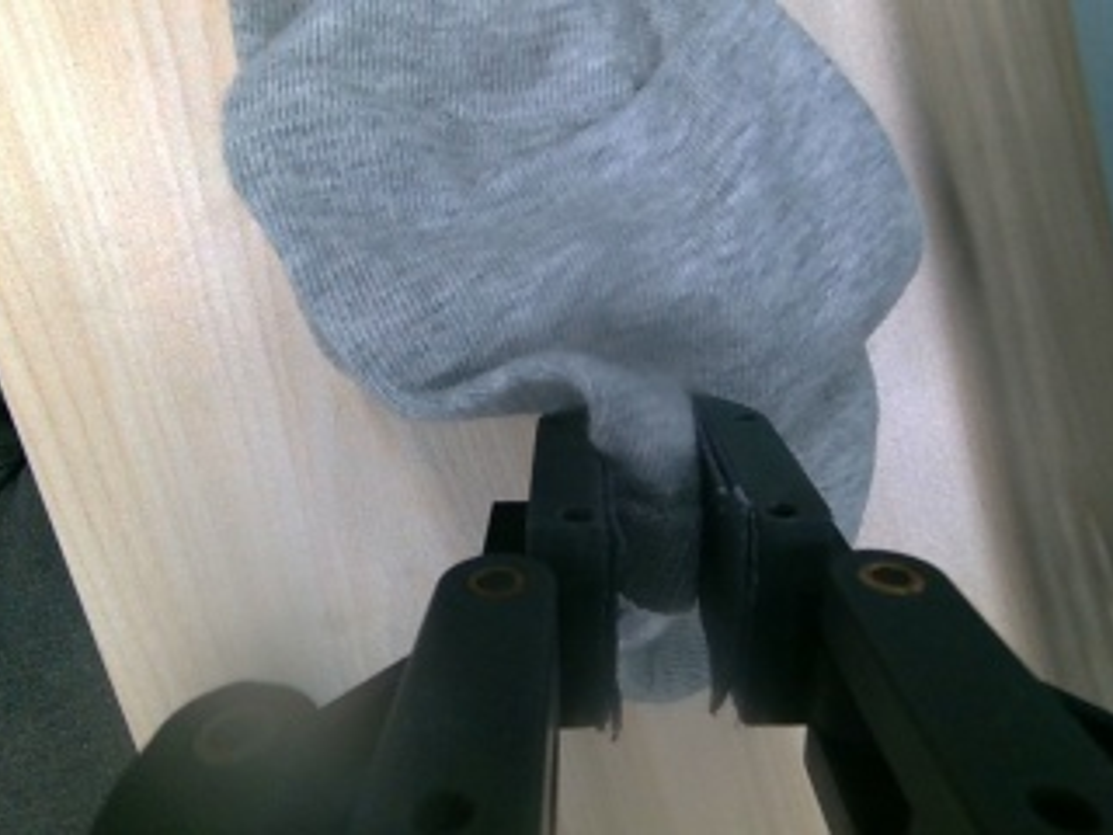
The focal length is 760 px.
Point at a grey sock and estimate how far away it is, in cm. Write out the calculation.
Pixel: (579, 196)
Opposite edges: (304, 306), (888, 306)
Size in the image = 888 - 304 = 584 px
Real size: about 8.7 cm
Depth = focal length * real size / size in the image = 760 * 8.7 / 584 = 11.3 cm
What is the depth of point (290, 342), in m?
0.15
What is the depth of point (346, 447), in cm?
14.9
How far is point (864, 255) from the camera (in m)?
0.11
